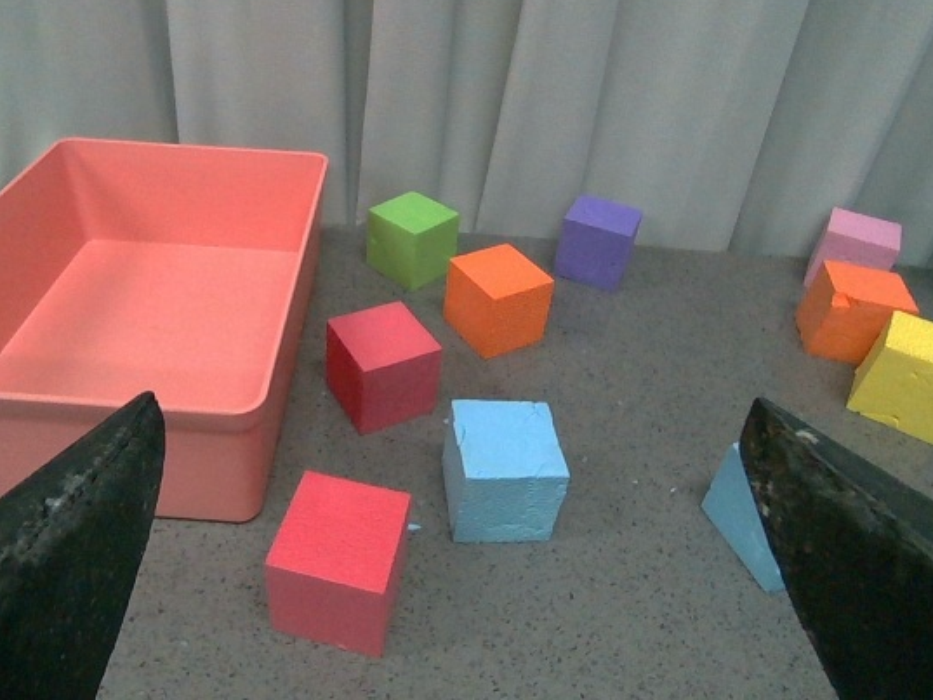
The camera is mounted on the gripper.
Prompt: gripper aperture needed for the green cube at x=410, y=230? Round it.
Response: 8 centimeters

